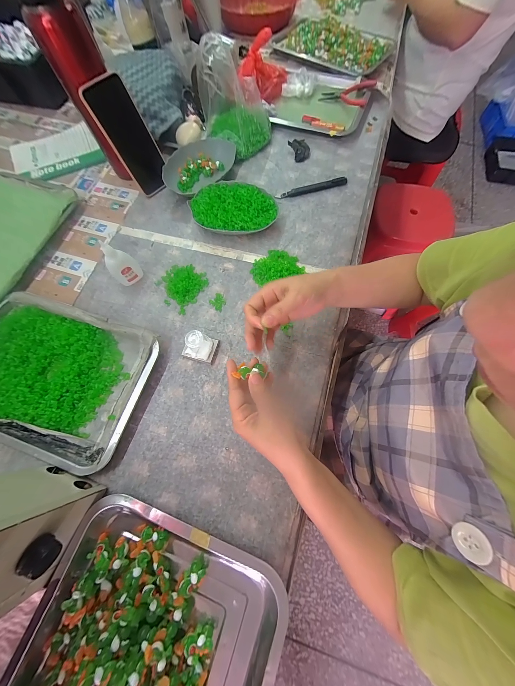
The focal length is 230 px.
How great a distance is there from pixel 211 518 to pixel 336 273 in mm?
360

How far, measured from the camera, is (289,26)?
0.654 meters

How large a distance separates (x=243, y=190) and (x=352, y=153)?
266mm

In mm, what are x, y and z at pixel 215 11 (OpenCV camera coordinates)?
(-118, -925, 639)

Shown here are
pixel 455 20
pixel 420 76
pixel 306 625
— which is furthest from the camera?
pixel 306 625

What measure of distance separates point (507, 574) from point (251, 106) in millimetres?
731

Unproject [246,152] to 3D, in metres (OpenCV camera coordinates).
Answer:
(-0.025, -0.416, 0.501)

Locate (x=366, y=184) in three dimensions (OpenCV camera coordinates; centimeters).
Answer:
(22.7, -33.0, 47.6)

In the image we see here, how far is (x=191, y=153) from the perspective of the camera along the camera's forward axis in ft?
1.592

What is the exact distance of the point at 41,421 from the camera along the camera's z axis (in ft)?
1.078

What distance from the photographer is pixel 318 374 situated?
0.355 metres

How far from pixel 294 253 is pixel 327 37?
65.1 cm

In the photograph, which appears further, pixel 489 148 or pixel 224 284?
pixel 489 148

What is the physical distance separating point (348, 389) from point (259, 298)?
0.254 m

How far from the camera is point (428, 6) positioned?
608 mm

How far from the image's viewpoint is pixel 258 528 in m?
0.292

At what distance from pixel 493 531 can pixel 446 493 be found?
3.9 centimetres

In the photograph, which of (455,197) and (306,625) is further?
(455,197)

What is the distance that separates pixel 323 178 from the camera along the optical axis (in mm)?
481

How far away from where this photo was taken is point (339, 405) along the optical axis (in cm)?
41.7

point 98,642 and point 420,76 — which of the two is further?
point 420,76

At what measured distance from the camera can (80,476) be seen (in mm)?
303

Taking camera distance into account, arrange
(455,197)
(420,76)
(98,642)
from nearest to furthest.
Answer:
(98,642) < (420,76) < (455,197)
